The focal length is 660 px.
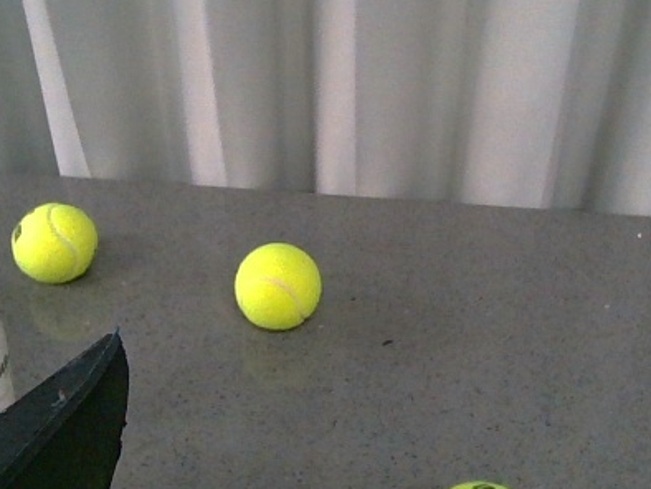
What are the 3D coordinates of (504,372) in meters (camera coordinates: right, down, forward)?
(0.134, 0.095, 0.494)

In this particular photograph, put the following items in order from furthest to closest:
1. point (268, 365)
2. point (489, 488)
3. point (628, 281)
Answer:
point (628, 281)
point (268, 365)
point (489, 488)

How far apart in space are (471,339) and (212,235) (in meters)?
0.273

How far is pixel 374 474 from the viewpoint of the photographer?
0.420 meters

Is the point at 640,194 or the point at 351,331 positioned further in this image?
the point at 640,194

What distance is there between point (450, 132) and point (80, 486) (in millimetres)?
654

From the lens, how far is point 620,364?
50.2 centimetres

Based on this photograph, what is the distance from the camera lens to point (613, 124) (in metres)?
0.685

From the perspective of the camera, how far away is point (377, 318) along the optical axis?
21.45 inches

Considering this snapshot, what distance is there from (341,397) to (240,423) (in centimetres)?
7.3

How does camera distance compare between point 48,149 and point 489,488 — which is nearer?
point 489,488

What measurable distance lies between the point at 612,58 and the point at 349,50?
0.267m

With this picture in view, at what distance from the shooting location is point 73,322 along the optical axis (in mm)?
540

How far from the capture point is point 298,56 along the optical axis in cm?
65.6

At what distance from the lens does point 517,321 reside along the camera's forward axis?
0.543 metres

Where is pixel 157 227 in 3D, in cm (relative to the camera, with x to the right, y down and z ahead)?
(-16.7, -1.8, 66.0)

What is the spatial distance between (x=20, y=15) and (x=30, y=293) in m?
0.290

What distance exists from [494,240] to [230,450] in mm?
336

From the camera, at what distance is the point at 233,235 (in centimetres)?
65.0

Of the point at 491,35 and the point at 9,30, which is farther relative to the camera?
the point at 9,30

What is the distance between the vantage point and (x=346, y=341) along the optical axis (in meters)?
0.522

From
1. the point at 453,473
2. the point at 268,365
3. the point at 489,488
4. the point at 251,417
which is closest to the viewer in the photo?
the point at 489,488

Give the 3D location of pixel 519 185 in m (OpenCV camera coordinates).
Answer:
(0.209, -0.064, 0.704)
